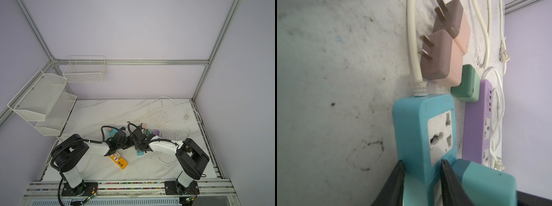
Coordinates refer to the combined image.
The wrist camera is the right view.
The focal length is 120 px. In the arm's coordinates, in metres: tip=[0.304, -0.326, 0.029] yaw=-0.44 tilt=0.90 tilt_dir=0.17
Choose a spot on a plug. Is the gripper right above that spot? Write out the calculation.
Plug: at (484, 184)
Going straight down, the gripper lands at: (422, 168)
Error right in the image ~ 0.020 m
Error up in the image ~ -0.004 m
Image right, in the arm's axes = (cos(yaw), sin(yaw)) = (cos(-0.44), sin(-0.44)) = (0.905, -0.426)
Image up, in the arm's axes = (-sin(yaw), cos(yaw)) = (0.426, 0.905)
Move = error right * image right + error up * image up = 0.020 * (0.905, -0.426) + (-0.004) * (0.426, 0.905) = (0.016, -0.012) m
Target = tip + move = (0.304, -0.326) + (0.016, -0.012) = (0.320, -0.338) m
Distance to move = sqrt(0.016**2 + (-0.012)**2) = 0.02000 m
Lined up (within 0.02 m)? 0.02000 >= 0.02, so no
